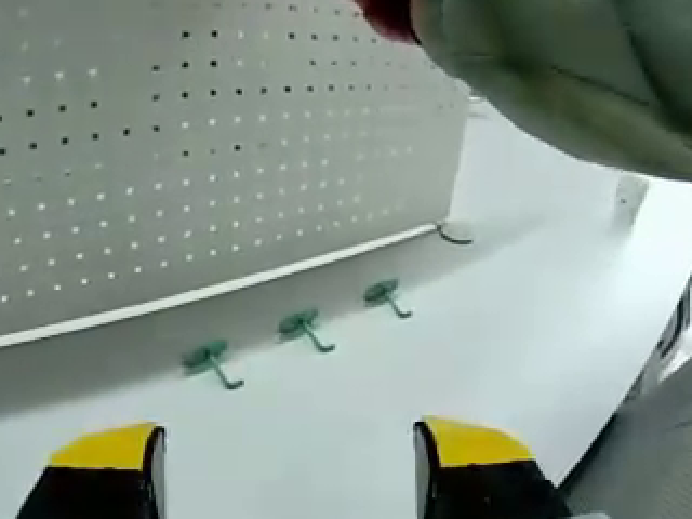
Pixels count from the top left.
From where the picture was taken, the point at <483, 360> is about 16.3 in away.
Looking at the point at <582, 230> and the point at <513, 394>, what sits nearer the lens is the point at <513, 394>.
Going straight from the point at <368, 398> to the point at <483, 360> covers 4.9 in.
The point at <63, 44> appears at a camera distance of 10.1 in.
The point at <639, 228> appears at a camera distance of 30.0 in.
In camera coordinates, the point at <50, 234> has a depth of 12.5 in.
